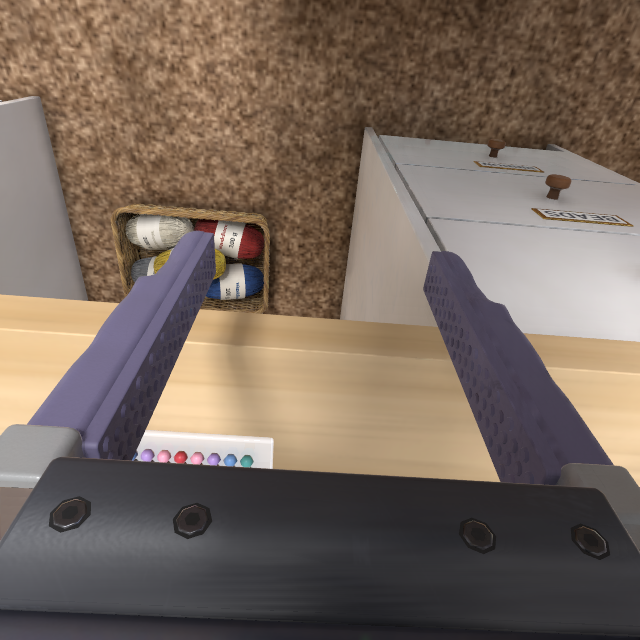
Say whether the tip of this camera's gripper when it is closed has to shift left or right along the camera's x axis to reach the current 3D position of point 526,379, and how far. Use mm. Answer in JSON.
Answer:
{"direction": "right", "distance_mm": 47}

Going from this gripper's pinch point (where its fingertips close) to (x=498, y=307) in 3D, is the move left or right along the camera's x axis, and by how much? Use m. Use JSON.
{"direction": "right", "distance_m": 0.052}

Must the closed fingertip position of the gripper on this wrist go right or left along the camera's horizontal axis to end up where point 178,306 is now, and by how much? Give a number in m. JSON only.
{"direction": "left", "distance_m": 0.040}

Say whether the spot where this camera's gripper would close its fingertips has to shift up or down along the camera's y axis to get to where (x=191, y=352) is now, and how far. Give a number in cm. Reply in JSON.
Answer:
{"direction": "down", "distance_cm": 3.8}

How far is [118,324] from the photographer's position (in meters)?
0.106

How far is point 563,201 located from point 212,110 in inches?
26.72

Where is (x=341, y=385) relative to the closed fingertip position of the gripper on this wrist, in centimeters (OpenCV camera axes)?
(1.0, 5.5, 5.1)

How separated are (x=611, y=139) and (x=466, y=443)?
0.954 meters

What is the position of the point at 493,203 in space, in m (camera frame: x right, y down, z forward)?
(0.199, -0.134, 0.500)

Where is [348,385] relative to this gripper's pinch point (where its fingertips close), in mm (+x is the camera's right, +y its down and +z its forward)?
(13, 55, 51)

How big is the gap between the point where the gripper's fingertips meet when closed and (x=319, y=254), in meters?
0.891

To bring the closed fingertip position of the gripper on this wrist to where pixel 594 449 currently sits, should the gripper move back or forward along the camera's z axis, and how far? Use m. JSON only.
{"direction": "back", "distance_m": 0.082}

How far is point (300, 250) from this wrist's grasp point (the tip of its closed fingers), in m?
0.889

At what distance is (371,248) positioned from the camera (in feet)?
2.218

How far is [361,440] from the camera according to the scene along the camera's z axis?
24.0 cm

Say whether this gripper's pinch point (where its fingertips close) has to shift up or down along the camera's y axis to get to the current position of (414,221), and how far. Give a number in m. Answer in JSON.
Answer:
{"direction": "up", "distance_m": 0.075}

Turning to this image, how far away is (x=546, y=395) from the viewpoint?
0.319ft

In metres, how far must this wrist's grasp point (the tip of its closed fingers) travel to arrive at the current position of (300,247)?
0.886

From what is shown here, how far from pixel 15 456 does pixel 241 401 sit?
0.513 ft

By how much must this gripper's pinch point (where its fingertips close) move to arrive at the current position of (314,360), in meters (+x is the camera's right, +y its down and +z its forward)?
(-0.004, 0.042, 0.043)
